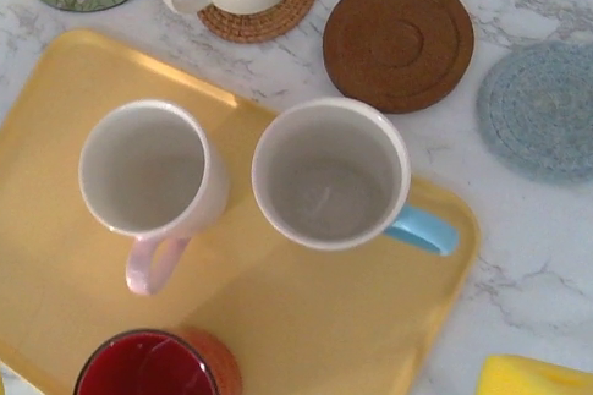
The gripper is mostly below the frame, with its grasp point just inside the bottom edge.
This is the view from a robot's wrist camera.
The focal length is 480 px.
the round brown wooden coaster at <397, 34> in-plane fingertip correction (centimetres): 11.9 right and 2.8 up
gripper-closest of the blue-grey knitted coaster at <552, 100> and the red cup at <158, 391>: red cup
distance from fingertips to the light blue handle at <419, 229> (centimetres): 18.3
the pinkish handle at <147, 272> left/right of gripper: left
